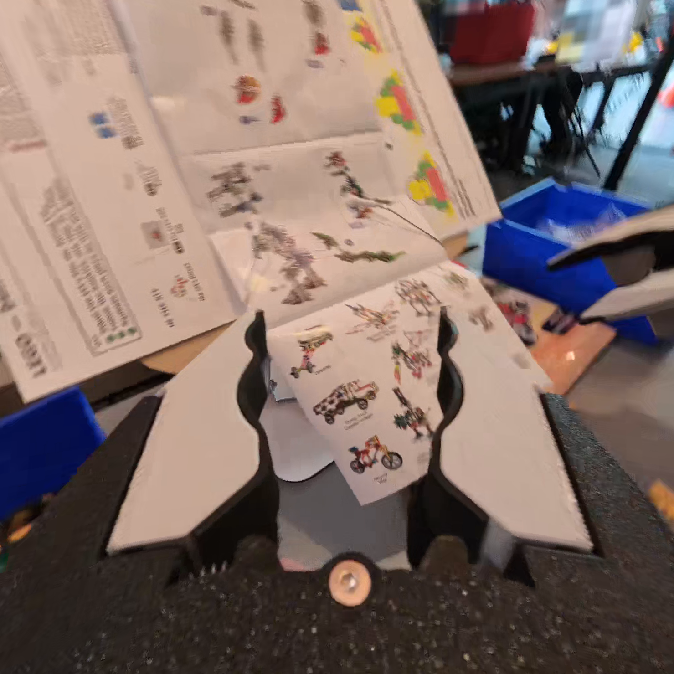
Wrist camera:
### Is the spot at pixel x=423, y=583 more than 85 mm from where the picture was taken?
no

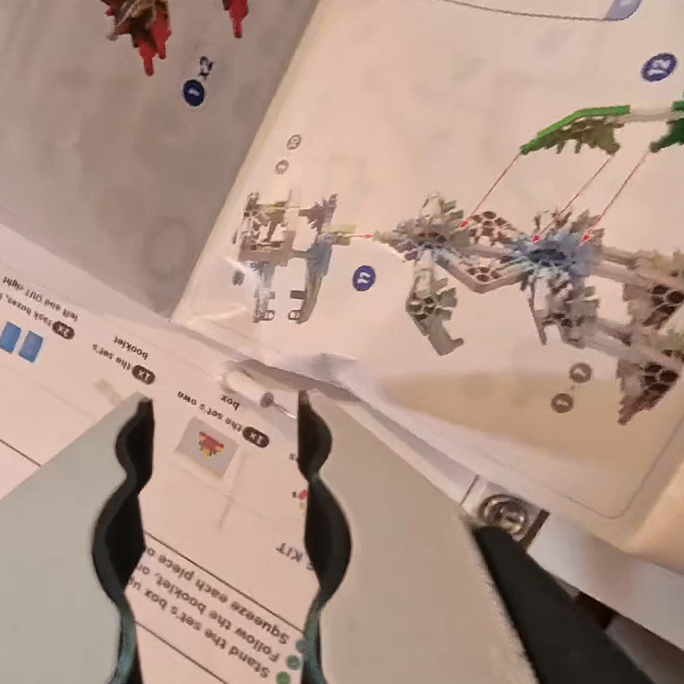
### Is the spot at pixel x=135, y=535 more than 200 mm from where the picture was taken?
no

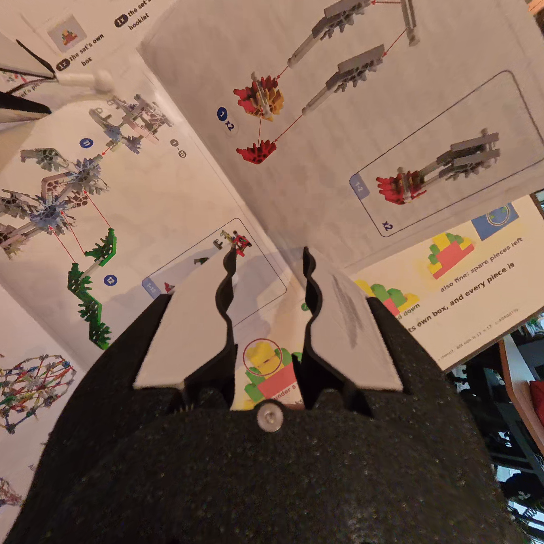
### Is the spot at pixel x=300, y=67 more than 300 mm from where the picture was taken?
no

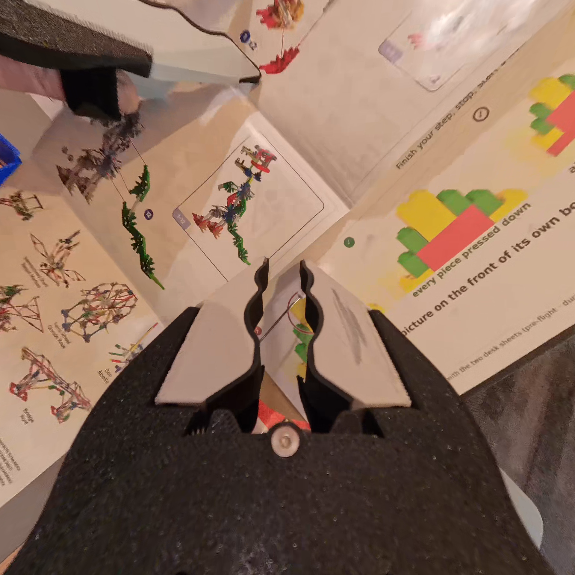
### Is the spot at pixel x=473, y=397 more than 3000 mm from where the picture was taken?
no

